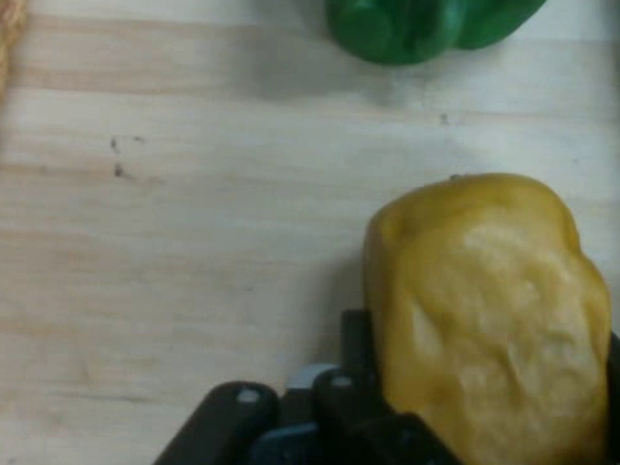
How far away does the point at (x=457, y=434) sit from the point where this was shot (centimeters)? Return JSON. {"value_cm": 14.2}
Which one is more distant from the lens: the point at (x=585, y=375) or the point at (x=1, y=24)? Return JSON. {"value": "point at (x=1, y=24)"}
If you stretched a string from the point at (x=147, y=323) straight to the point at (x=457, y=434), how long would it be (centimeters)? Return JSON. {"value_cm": 10.3}
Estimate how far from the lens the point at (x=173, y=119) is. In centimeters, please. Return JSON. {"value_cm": 22.7}
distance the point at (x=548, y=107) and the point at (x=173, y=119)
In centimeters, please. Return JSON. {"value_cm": 10.6}
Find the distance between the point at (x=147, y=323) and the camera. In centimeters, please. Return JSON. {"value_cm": 21.6}
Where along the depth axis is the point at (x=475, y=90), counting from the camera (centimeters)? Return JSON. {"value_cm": 22.2}
